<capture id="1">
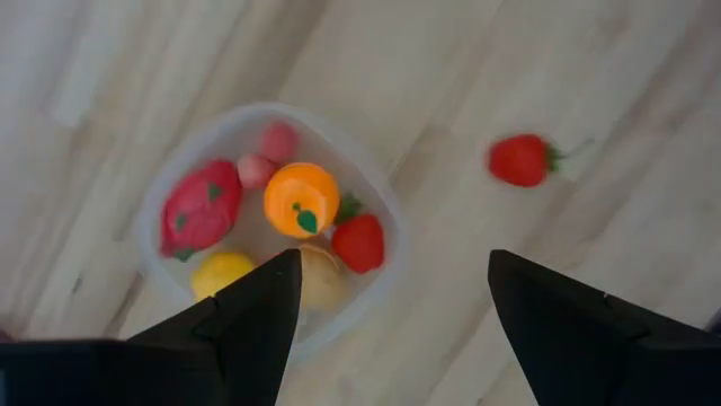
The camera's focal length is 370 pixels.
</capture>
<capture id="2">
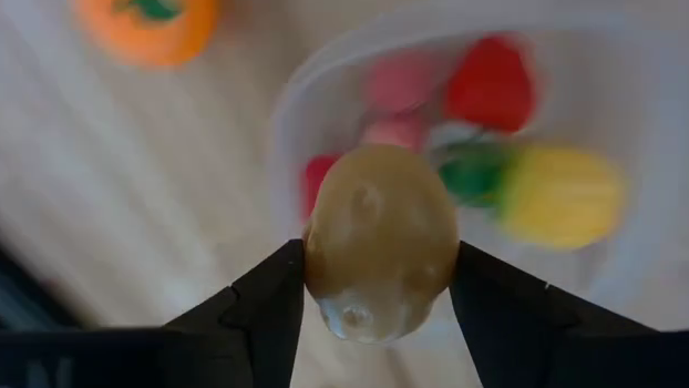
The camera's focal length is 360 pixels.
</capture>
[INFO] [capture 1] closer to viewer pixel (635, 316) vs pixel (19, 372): pixel (19, 372)
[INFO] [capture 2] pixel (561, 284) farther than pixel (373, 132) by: 4 centimetres
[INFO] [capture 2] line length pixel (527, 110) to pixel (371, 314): 12 centimetres
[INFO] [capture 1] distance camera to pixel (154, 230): 29 centimetres
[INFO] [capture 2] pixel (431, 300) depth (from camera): 10 centimetres
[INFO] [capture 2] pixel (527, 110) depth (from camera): 16 centimetres
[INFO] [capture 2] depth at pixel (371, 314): 9 centimetres
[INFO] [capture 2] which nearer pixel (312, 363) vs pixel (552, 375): pixel (552, 375)
